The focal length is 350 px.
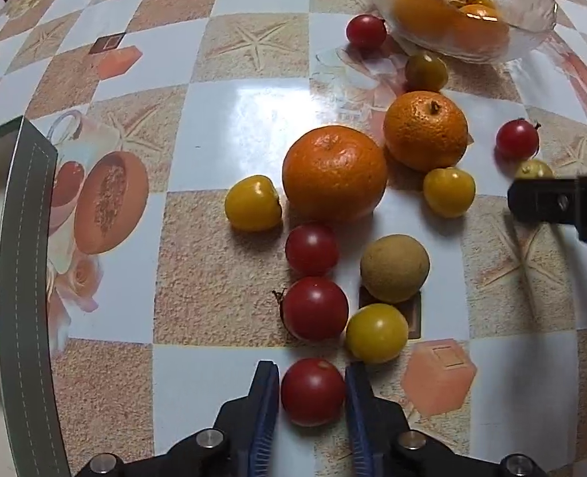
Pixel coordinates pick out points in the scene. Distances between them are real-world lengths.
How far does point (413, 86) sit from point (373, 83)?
0.068 ft

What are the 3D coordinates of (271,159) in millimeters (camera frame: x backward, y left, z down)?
(-155, 10, -35)

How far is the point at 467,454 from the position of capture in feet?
0.36

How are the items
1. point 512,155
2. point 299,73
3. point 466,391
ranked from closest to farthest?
1. point 466,391
2. point 512,155
3. point 299,73

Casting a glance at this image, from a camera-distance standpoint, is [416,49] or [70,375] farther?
[416,49]

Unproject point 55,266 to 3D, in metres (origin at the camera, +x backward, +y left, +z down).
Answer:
(-0.141, 0.114, 0.010)

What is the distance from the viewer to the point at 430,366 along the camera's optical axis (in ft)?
0.40

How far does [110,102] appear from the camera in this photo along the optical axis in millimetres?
173

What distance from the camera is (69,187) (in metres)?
0.15

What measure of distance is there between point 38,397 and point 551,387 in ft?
0.73

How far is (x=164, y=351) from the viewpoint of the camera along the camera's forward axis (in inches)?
5.00

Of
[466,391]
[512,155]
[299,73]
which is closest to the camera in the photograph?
[466,391]

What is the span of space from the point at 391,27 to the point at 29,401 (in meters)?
0.27

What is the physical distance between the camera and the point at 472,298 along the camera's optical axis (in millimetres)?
131

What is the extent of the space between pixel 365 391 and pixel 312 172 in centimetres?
7.2

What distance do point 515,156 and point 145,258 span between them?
17.6 centimetres

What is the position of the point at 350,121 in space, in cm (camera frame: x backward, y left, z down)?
(-16.1, -2.6, -5.6)

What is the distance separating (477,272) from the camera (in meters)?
0.14

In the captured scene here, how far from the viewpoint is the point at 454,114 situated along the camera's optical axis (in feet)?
0.42

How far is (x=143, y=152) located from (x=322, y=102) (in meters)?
0.09

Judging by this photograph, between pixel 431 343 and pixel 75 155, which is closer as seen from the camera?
pixel 431 343

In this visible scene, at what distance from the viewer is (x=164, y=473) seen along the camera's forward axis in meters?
0.06
